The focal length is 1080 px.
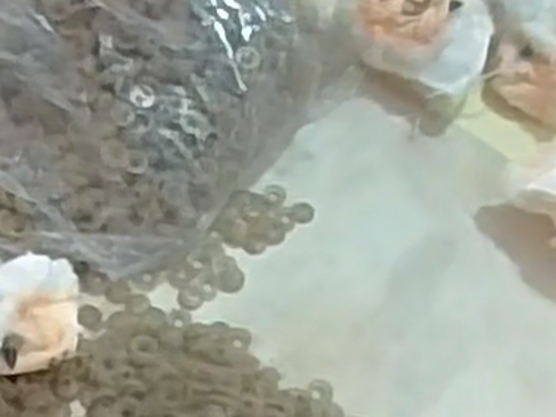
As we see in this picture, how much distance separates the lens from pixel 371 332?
0.381m

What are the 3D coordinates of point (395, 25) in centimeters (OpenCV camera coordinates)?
(4.5, -7.1, 42.9)

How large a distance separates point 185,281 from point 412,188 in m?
0.096

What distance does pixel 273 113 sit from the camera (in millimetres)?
401

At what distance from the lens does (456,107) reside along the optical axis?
0.438 meters

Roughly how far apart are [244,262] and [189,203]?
0.031m

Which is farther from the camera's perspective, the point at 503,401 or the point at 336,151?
the point at 336,151

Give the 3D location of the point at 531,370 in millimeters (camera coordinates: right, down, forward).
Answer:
(84, 54, 383)

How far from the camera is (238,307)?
0.377 m

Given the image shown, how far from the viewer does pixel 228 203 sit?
0.399 meters

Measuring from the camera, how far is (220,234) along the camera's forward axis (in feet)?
1.291

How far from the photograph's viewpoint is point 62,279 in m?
0.347

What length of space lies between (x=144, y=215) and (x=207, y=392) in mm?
65

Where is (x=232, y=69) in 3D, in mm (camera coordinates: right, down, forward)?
(-16, -50, 385)

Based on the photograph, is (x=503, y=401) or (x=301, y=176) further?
(x=301, y=176)

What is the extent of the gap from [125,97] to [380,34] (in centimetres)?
11.1

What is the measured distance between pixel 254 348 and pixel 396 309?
0.179 feet

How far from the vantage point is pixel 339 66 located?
17.10 inches

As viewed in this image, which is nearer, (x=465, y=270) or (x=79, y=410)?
(x=79, y=410)

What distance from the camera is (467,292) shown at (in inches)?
15.61
